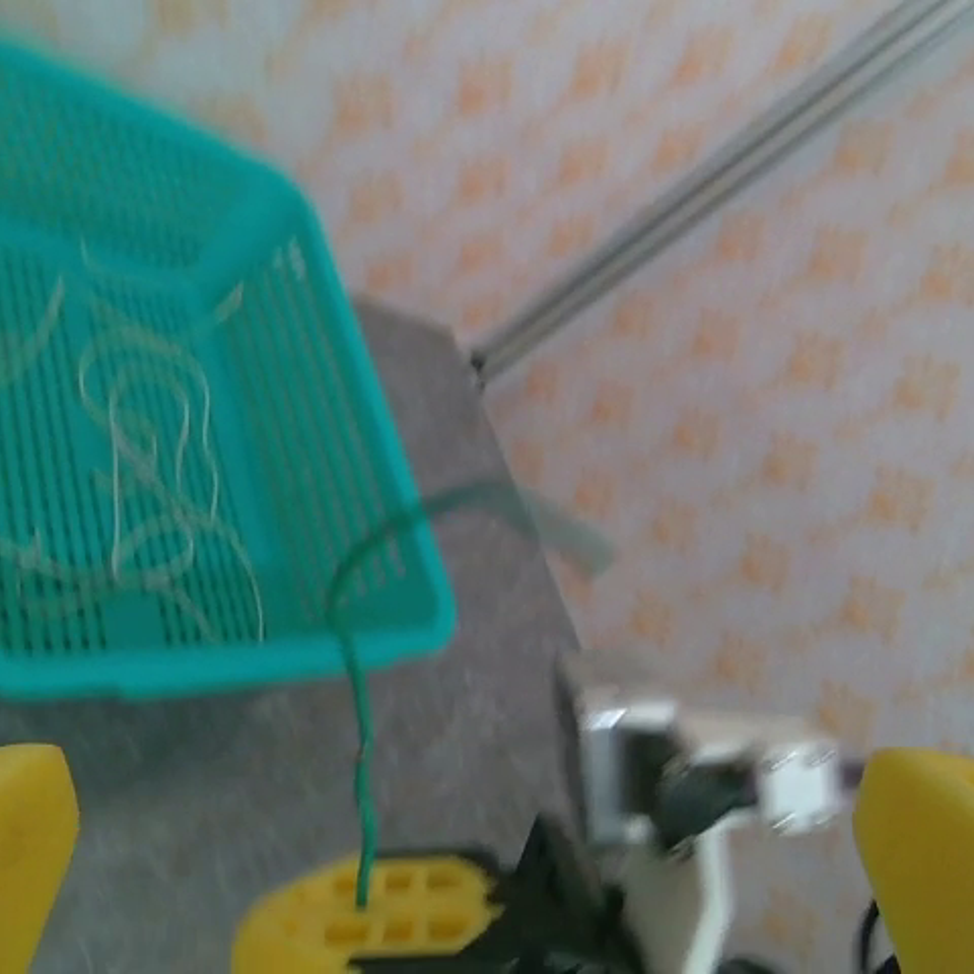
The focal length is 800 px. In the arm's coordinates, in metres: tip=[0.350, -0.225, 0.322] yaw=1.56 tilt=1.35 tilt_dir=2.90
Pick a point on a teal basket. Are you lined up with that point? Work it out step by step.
Teal basket: pixel (149, 445)
Where the gripper would land if lowered vertically: left of the image
Error right in the image ≈ 0.027 m
Error up in the image ≈ 0.313 m
Image right, in the arm's axes = (cos(yaw), sin(yaw)) = (cos(1.56), sin(1.56)) = (0.011, 1.000)
Image up, in the arm's axes = (-sin(yaw), cos(yaw)) = (-1.000, 0.011)
Move = error right · image right + error up · image up = 0.027 · (0.011, 1.000) + 0.313 · (-1.000, 0.011) = (-0.313, 0.030) m
Goal = tip + move = (0.350, -0.225) + (-0.313, 0.030) = (0.037, -0.195) m
Distance to move = √((-0.313)² + 0.030²) = 0.314 m
Lined up (within 0.02 m)? 0.314 ≥ 0.02, so no
